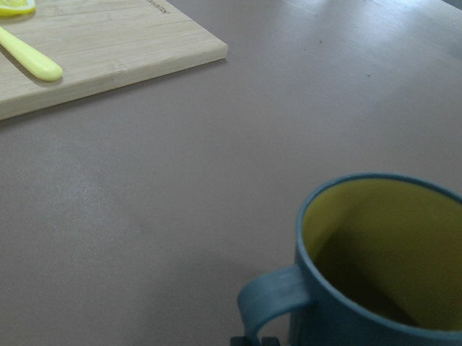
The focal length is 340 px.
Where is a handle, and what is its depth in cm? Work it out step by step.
Position in the image: (278, 292)
Edge pixels: (243, 323), (302, 275)
Size in the image = √((302 - 243)² + (323 - 275)²) = 76 px
Actual size ≈ 3.0 cm
Depth = focal length · actual size / size in the image = 340 · 3.0 / 76 = 13.4 cm
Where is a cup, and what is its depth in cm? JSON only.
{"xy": [374, 277], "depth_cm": 19.0}
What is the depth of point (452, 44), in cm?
71.1
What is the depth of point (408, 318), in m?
0.189
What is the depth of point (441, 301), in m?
0.169
